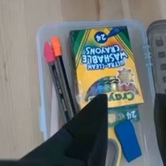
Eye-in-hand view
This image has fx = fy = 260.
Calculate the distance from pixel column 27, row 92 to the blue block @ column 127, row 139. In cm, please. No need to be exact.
13 cm
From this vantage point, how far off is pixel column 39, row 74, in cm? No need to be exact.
About 32 cm.
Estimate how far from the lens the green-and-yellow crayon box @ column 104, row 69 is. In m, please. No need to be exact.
0.30 m, roughly.
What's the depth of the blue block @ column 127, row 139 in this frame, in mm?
Its depth is about 309 mm.
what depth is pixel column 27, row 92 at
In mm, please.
319 mm.
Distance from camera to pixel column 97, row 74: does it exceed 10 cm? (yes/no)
Yes.
